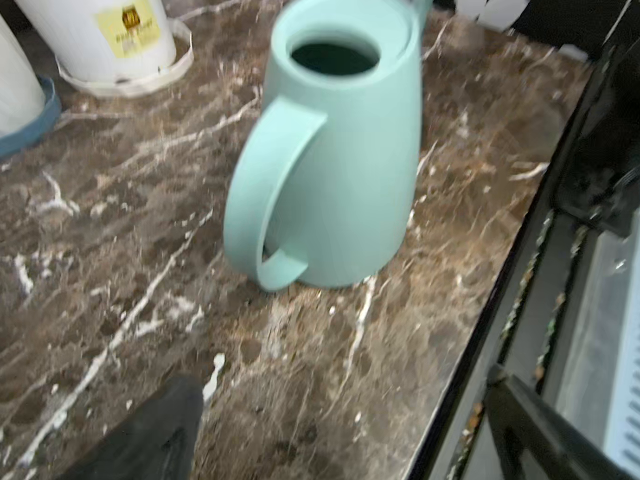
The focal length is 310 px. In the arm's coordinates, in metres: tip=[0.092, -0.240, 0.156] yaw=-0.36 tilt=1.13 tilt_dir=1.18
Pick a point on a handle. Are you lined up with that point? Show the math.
Handle: at (290, 123)
Where the gripper would land, going straight down: (329, 431)
Error right in the image: about -0.026 m
Error up in the image: about 0.109 m
Image right, in the arm's axes = (cos(yaw), sin(yaw)) = (cos(-0.36), sin(-0.36)) = (0.936, -0.352)
Image up, in the arm's axes = (-sin(yaw), cos(yaw)) = (0.352, 0.936)
Move = error right * image right + error up * image up = -0.026 * (0.936, -0.352) + 0.109 * (0.352, 0.936) = (0.014, 0.111) m
New position = tip + move = (0.092, -0.240) + (0.014, 0.111) = (0.106, -0.129) m
Length of the move = sqrt(0.014^2 + 0.111^2) = 0.112 m
Lined up (within 0.02 m)? 0.112 >= 0.02, so no
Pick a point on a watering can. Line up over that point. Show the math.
Watering can: at (321, 195)
Where the gripper would land, going straight down: (329, 431)
Error right in the image: about -0.010 m
Error up in the image: about 0.104 m
Image right, in the arm's axes = (cos(yaw), sin(yaw)) = (cos(-0.36), sin(-0.36)) = (0.936, -0.352)
Image up, in the arm's axes = (-sin(yaw), cos(yaw)) = (0.352, 0.936)
Move = error right * image right + error up * image up = -0.010 * (0.936, -0.352) + 0.104 * (0.352, 0.936) = (0.027, 0.101) m
New position = tip + move = (0.092, -0.240) + (0.027, 0.101) = (0.119, -0.139) m
Length of the move = sqrt(0.027^2 + 0.101^2) = 0.105 m
Lined up before the move (within 0.02 m)? 0.105 >= 0.02, so no
